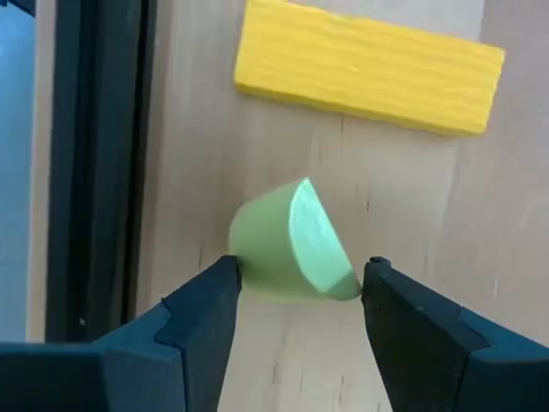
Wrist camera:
Is the gap between the gripper fingertips and the yellow rectangular block near column 368, row 68 at most 4 cm, measured in a straight line? Yes or no?
=> no
vertically in the picture, does the yellow rectangular block near column 368, row 68 go down or up to reach the small light-green rounded block near column 289, row 243?
=> down
